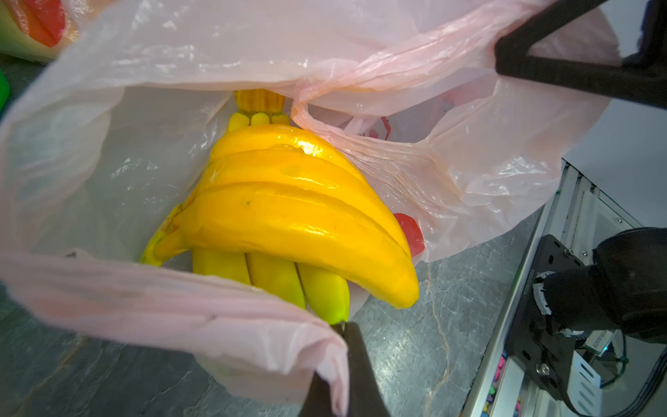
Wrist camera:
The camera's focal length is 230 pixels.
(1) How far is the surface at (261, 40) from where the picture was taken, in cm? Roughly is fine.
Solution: 8 cm or so.
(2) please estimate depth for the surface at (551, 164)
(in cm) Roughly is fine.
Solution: About 12 cm from the camera.
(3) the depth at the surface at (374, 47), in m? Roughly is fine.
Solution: Looks like 0.10 m.
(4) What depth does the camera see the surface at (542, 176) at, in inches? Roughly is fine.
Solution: Close to 5 in.
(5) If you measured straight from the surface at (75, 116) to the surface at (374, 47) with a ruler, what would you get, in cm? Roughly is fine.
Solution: About 10 cm, straight-line.
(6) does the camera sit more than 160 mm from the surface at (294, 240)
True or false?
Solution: False
